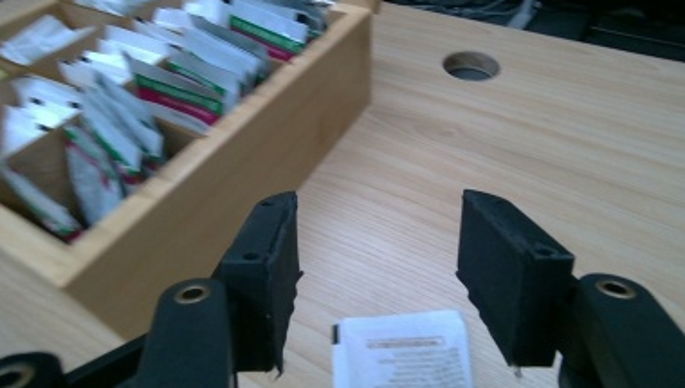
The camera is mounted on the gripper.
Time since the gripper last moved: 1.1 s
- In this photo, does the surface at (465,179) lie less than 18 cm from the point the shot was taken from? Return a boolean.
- False
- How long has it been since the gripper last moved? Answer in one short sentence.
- The gripper last moved 1.1 s ago.
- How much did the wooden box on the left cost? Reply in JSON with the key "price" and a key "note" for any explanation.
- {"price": null, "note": "The photo doesn't show what the box cost."}
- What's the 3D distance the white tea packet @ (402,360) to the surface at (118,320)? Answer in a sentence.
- The distance is about 12.4 cm.
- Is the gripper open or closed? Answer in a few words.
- It is open.
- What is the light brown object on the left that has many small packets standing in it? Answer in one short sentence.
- It is a wooden box divided into compartments.
